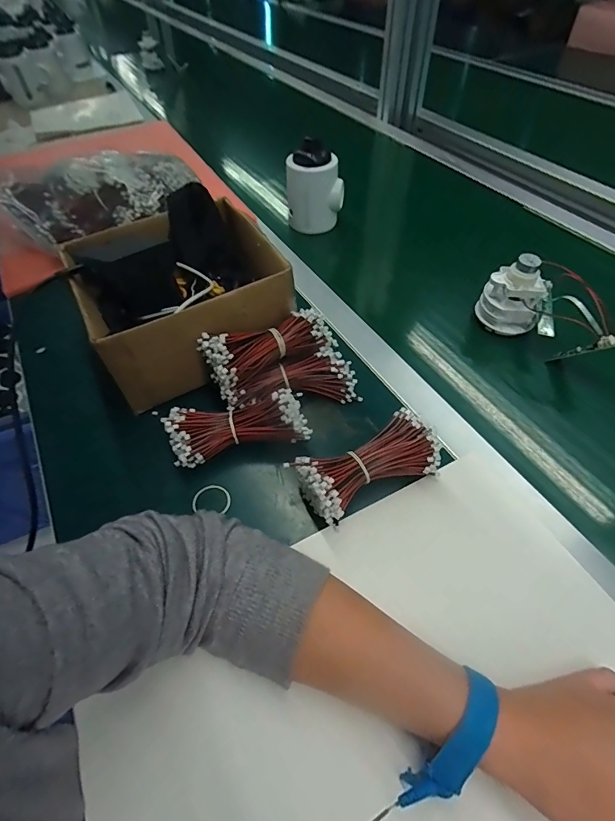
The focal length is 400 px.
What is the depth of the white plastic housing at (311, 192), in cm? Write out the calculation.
Opposite edges: (311, 138), (315, 235)
Real span ~ 15.2 cm
Span in the image = sqrt((315 - 311)**2 + (235 - 138)**2) = 97 px
Distance from the camera = focal length * real span / span in the image = 400 * 15.2 / 97 = 62.7 cm
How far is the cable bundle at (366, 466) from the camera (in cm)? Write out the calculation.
Opposite edges: (303, 499), (431, 431)
Real span ~ 12.8 cm
Span in the image = sqrt((431 - 303)**2 + (499 - 431)**2) = 145 px
Distance from the camera = focal length * real span / span in the image = 400 * 12.8 / 145 = 35.3 cm
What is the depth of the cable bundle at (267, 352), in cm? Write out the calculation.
Opposite edges: (210, 376), (312, 309)
Real span ~ 12.3 cm
Span in the image = sqrt((312 - 210)**2 + (376 - 309)**2) = 122 px
Distance from the camera = focal length * real span / span in the image = 400 * 12.3 / 122 = 40.3 cm
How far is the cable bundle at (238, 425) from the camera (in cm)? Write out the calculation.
Opposite edges: (169, 442), (301, 410)
Real span ~ 12.9 cm
Span in the image = sqrt((301 - 169)**2 + (442 - 410)**2) = 136 px
Distance from the camera = focal length * real span / span in the image = 400 * 12.9 / 136 = 37.9 cm
